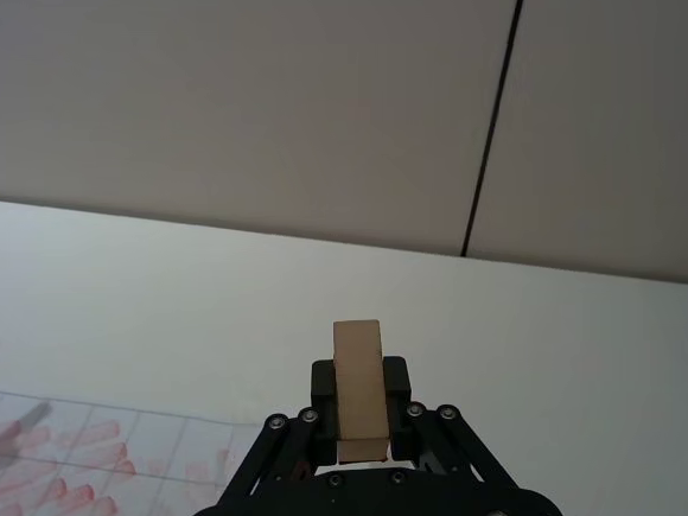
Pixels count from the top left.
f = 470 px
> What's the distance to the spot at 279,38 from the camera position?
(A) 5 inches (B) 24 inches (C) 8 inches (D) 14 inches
D
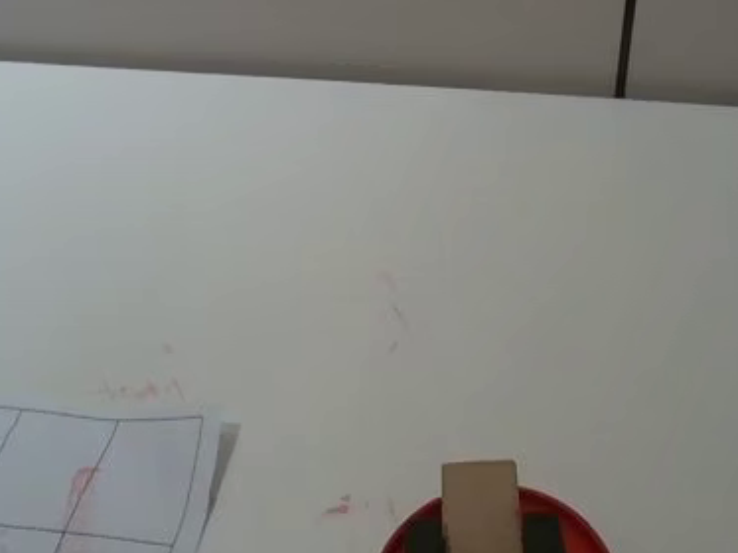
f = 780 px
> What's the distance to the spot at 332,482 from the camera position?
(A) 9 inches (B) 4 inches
A
